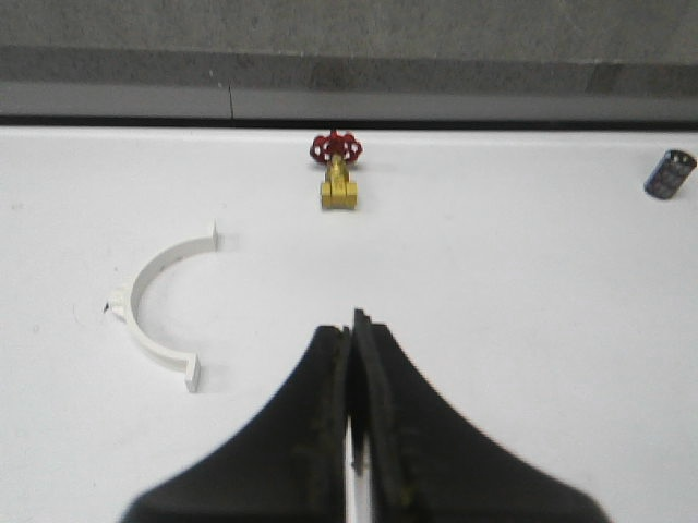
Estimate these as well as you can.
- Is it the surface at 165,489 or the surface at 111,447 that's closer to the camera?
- the surface at 165,489
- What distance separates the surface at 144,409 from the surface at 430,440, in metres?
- Straight line: 0.348 m.
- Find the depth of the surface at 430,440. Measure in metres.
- It's roughly 0.073 m from the lens.
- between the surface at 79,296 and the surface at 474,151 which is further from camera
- I'd go with the surface at 474,151.
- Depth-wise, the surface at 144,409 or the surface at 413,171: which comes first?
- The surface at 144,409 is the nearer one.
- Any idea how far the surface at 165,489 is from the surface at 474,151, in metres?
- It comes to 0.547 m.
